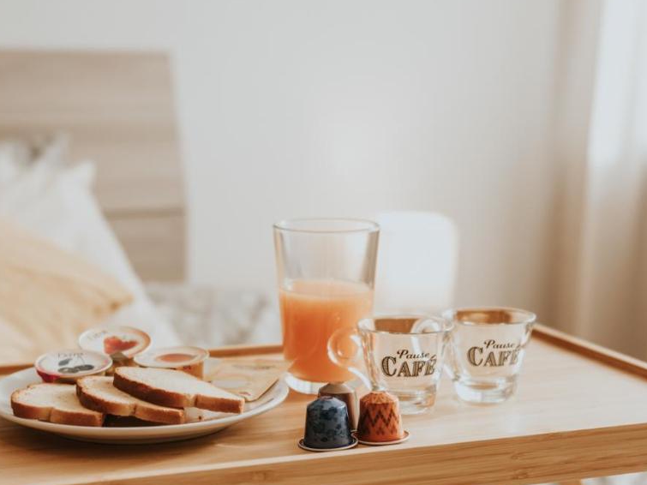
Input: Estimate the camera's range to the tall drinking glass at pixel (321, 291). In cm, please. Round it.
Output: Approximately 111 cm.
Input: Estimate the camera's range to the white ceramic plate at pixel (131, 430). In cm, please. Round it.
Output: Approximately 95 cm.
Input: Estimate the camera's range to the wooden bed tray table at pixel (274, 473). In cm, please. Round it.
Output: Approximately 91 cm.
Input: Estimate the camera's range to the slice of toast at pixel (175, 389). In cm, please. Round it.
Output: Approximately 99 cm.
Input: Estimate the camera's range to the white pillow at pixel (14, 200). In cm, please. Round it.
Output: Approximately 159 cm.
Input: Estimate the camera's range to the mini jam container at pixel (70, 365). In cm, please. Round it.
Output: Approximately 106 cm.
